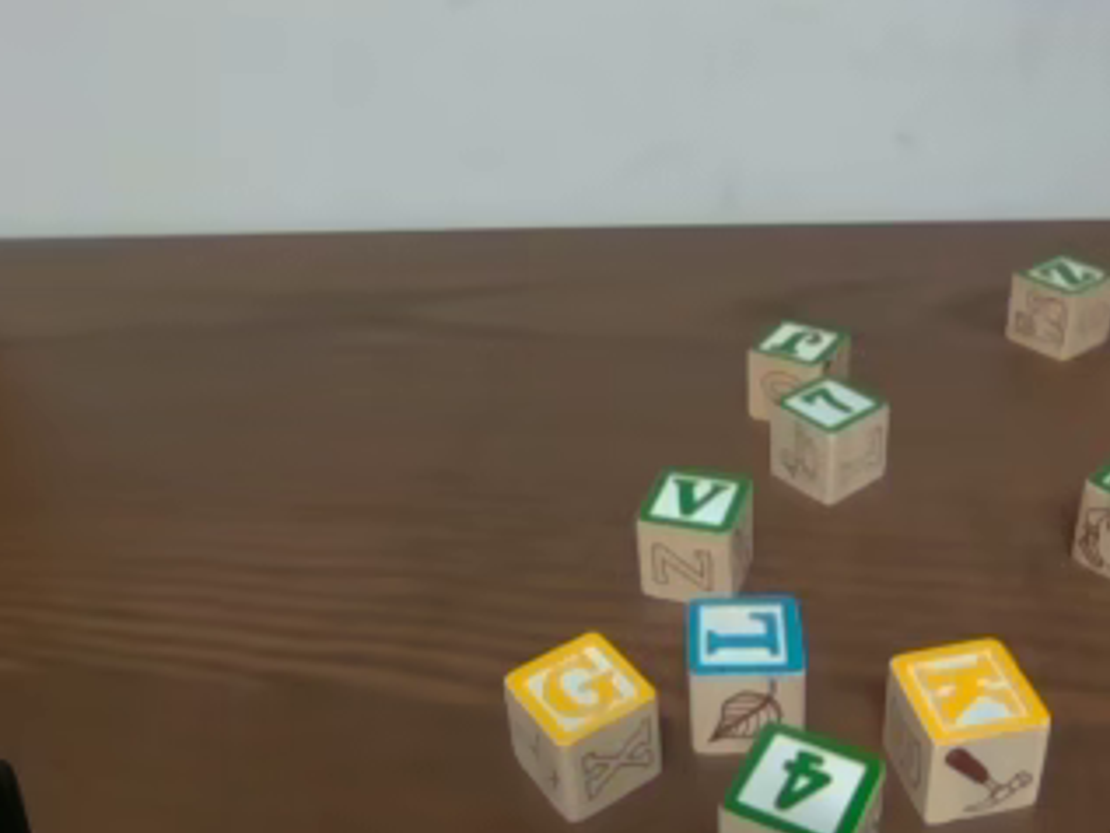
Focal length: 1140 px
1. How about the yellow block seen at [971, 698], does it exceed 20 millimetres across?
Yep.
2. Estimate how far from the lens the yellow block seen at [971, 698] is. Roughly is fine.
11 inches.
